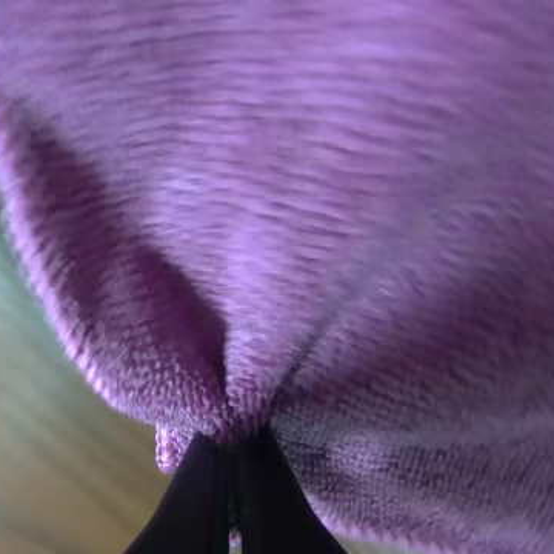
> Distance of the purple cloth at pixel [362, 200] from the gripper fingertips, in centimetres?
5.6
